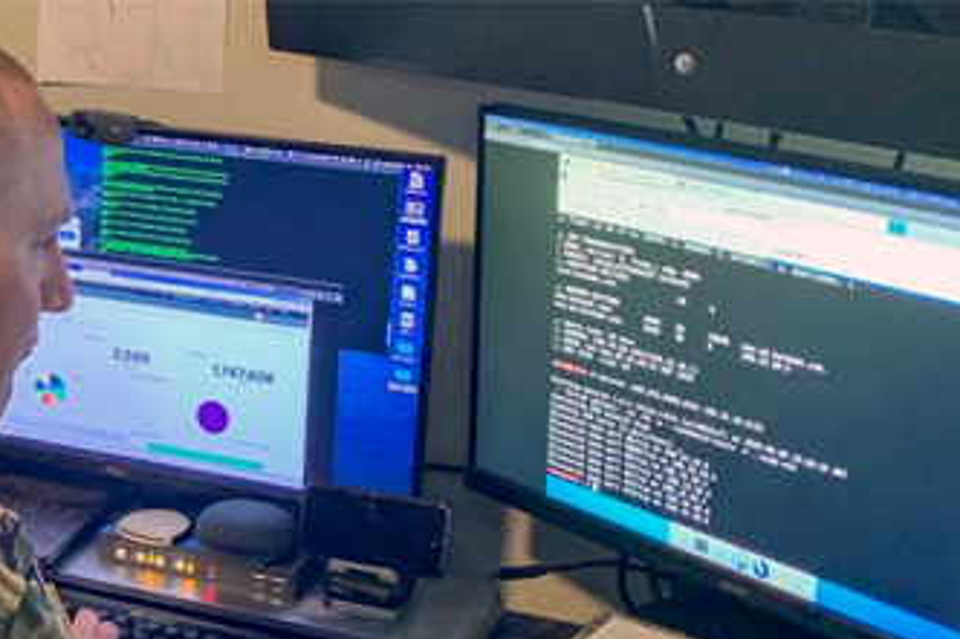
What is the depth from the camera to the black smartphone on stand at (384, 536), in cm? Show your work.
Edge pixels: (300, 521), (448, 542)
True span across the view ≈ 13.0 cm
Apparent span = √((448 - 300)² + (542 - 521)²) = 149 px
Focal length ≈ 1650 px
Depth = focal length · true span / apparent span = 1650 · 13.0 / 149 = 144.0 cm
